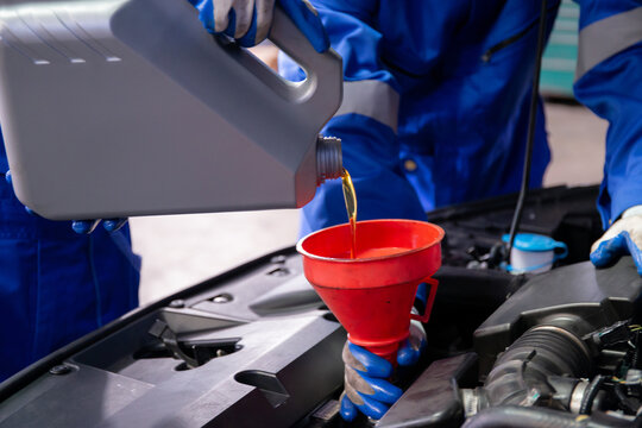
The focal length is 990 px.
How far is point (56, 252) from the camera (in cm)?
138.5
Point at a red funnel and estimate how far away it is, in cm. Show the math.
Pixel: (373, 277)
Edges: (297, 250), (434, 295)
Size in the image = √((434 - 297)² + (295 - 250)²) = 144 px
True size ≈ 14.2 cm
Distance = focal length × true size / size in the image = 990 × 14.2 / 144 = 97.6 cm
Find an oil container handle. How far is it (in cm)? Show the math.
Pixel: (314, 68)
Edges: (276, 6), (333, 113)
Size in the image = √((333 - 276)² + (113 - 6)²) = 121 px
True size ≈ 11.8 cm
Distance = focal length × true size / size in the image = 990 × 11.8 / 121 = 96.5 cm
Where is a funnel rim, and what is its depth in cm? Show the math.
Pixel: (370, 258)
Edges: (296, 250), (445, 233)
Size in the image = √((445 - 296)² + (250 - 233)²) = 150 px
True size ≈ 14.9 cm
Distance = focal length × true size / size in the image = 990 × 14.9 / 150 = 98.3 cm
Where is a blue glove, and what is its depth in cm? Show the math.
Pixel: (376, 376)
Edges: (341, 416), (421, 325)
Size in the image = √((421 - 341)² + (416 - 325)²) = 121 px
True size ≈ 12.5 cm
Distance = focal length × true size / size in the image = 990 × 12.5 / 121 = 102.3 cm
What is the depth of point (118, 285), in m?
1.506
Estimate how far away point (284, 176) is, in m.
0.935
